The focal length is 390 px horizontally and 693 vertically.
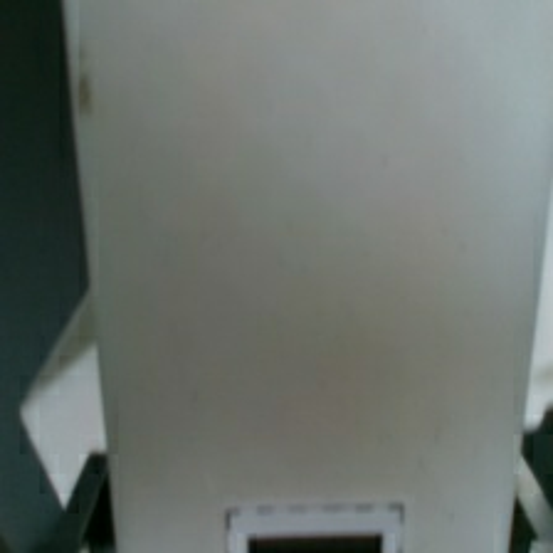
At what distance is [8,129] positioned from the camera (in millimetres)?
209
